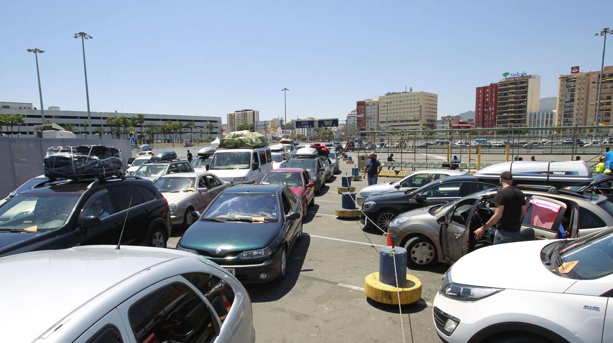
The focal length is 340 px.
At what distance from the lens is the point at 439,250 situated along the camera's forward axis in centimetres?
590

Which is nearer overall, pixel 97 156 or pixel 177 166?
pixel 97 156

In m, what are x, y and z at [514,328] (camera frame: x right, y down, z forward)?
(1.69, 1.28, 2.76)

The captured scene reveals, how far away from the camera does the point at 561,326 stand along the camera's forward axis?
257 centimetres

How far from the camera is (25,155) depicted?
1373 cm

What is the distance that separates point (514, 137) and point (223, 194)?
1923cm

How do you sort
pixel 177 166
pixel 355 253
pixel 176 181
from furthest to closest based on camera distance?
pixel 177 166, pixel 176 181, pixel 355 253

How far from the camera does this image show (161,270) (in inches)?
86.3

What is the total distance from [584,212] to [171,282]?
5.63m

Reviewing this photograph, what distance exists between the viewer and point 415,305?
488 centimetres

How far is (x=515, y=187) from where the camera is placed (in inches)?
218

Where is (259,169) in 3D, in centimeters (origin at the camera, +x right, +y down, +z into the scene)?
(-202, -7, 1454)

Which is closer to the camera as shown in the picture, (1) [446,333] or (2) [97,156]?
(1) [446,333]

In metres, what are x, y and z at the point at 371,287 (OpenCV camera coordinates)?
(0.93, 1.65, 4.81)

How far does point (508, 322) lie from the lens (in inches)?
109

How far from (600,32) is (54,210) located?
49075 millimetres

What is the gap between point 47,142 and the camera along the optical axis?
49.1 feet

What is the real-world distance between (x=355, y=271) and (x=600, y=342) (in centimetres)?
400

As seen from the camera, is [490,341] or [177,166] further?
[177,166]

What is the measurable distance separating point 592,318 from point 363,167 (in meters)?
23.1

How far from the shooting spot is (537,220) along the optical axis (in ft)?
17.1

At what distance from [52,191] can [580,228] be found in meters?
7.97

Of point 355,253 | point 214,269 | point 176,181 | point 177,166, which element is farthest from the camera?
point 177,166
